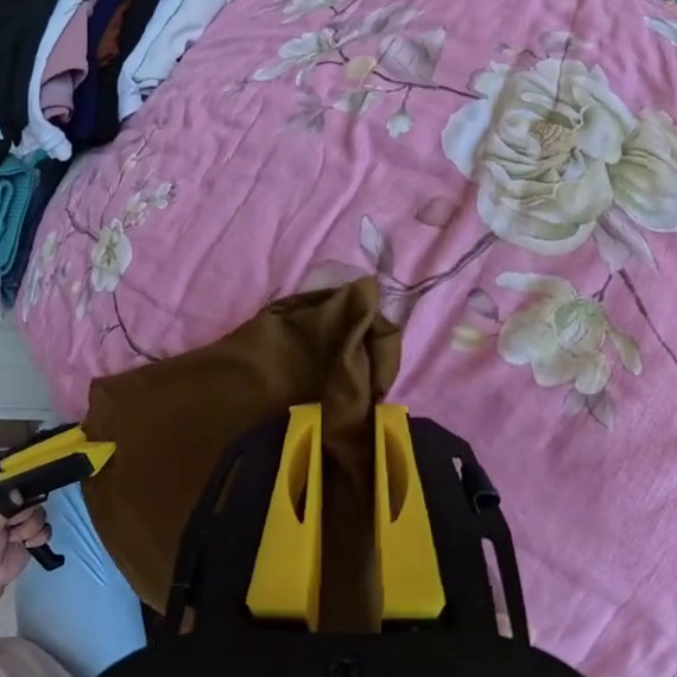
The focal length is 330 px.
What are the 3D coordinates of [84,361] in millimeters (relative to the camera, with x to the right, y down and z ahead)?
(-258, 12, 284)

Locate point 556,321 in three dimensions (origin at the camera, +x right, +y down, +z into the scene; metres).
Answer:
(0.104, -0.012, 0.141)

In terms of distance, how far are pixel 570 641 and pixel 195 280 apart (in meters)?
0.326

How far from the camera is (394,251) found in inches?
7.43

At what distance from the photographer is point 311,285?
0.201m

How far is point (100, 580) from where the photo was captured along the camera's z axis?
29.1cm

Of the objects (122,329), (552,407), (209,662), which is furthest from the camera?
(122,329)

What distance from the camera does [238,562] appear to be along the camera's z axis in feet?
0.192

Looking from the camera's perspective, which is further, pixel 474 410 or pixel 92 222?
pixel 92 222

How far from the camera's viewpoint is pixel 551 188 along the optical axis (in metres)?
0.160

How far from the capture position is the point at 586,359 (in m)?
0.130

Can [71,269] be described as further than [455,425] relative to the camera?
Yes

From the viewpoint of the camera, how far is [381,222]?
0.651 feet

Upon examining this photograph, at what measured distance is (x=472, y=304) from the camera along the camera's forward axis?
0.530ft

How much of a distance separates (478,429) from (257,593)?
123 millimetres

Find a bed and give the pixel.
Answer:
(676, 443)

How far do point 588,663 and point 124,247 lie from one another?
0.469 metres

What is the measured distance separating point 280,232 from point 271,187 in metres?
0.044
